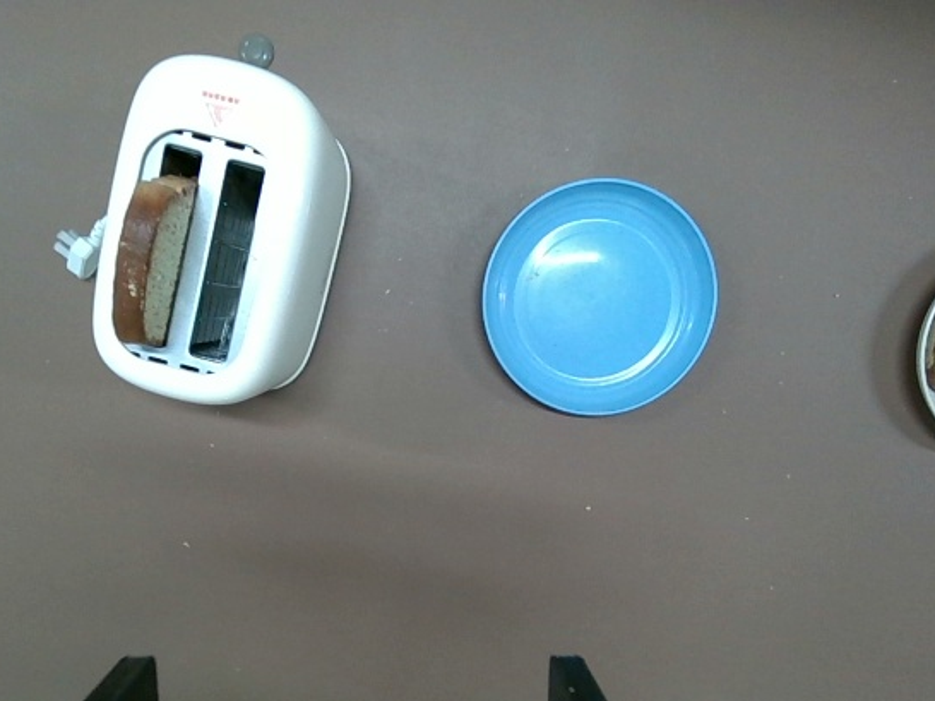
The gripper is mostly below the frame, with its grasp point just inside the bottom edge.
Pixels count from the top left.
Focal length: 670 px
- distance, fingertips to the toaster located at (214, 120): 36.6 centimeters
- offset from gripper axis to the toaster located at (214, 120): Left by 10.4 centimeters, up by 22.6 centimeters
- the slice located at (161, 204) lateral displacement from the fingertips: Left by 12.9 centimeters
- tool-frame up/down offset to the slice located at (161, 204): Up by 16.7 centimeters
